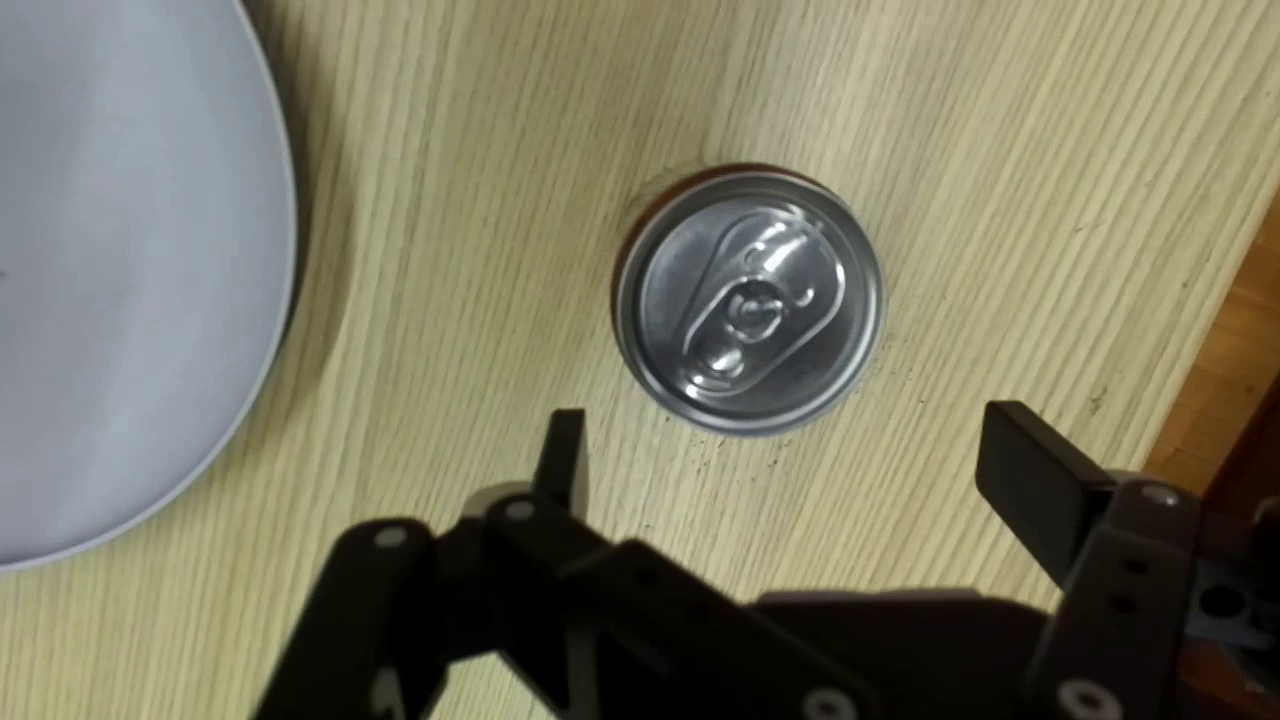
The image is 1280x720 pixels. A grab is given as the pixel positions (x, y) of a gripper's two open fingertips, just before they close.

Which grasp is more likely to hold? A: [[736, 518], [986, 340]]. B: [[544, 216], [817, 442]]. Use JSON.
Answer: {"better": "B", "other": "misses"}

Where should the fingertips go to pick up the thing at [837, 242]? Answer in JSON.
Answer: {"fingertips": [[611, 389], [856, 175]]}

